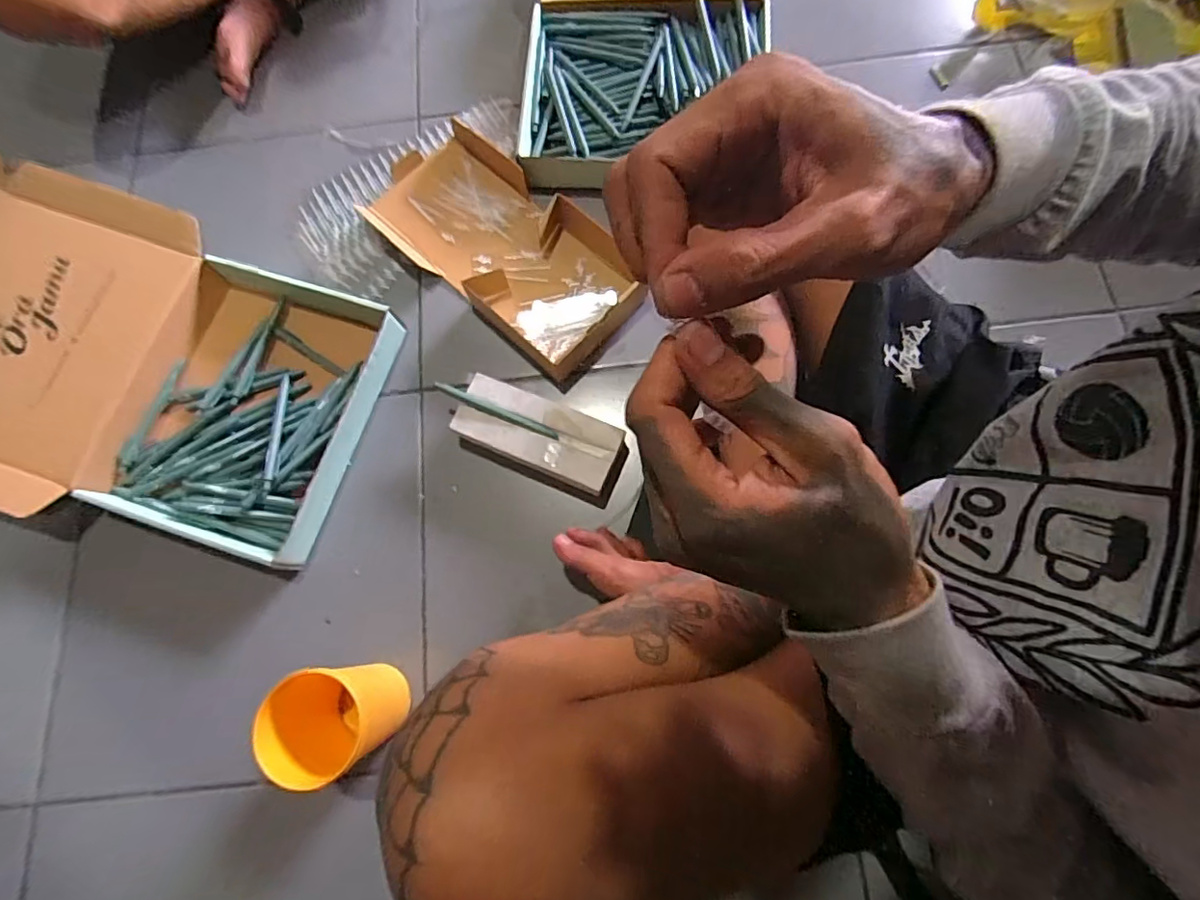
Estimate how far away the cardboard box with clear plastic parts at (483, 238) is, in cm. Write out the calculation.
Edges: (395, 162), (608, 344)
Actual span ≈ 34.2 cm
Span in pixels = √((608 − 395)² + (344 − 162)²) = 280 px
Focal length ≈ 540 px
Distance from the camera = focal length × actual span / span in pixels = 540 × 34.2 / 280 = 66.0 cm
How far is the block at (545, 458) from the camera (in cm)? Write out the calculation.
Edges: (459, 403), (621, 474)
Actual span ≈ 19.8 cm
Span in pixels = √((621 − 459)² + (474 − 403)²) = 177 px
Distance from the camera = focal length × actual span / span in pixels = 540 × 19.8 / 177 = 60.4 cm
